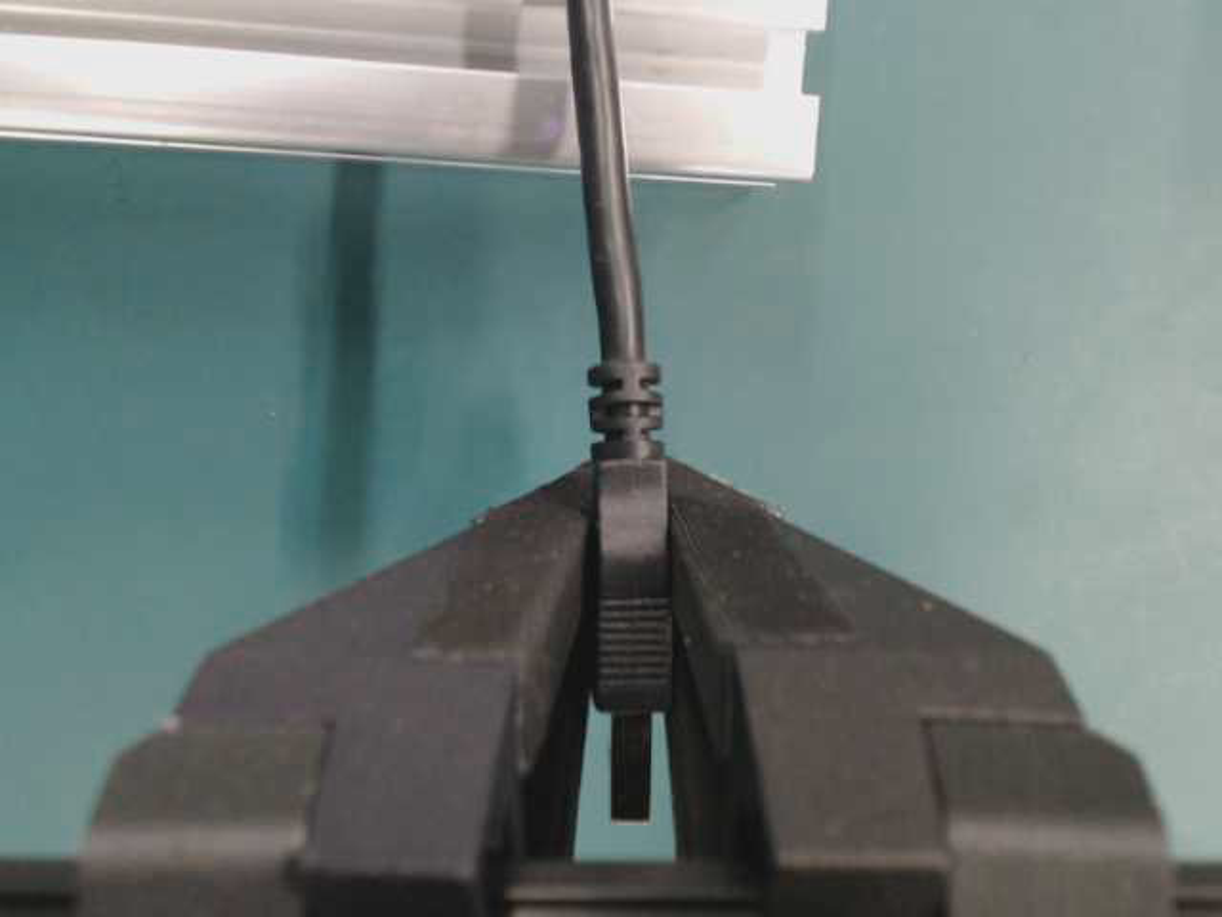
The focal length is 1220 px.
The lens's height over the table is 0.181 meters.
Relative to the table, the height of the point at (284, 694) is 0.119 meters.
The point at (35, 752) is 0.000 meters above the table.
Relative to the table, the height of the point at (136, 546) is 0.000 meters.
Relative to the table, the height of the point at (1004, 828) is 0.133 meters.
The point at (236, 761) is 0.125 meters above the table.
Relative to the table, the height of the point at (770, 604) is 0.109 meters.
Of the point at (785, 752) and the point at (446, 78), the point at (446, 78) is lower.
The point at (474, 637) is 0.112 meters above the table.
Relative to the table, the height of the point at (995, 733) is 0.127 meters.
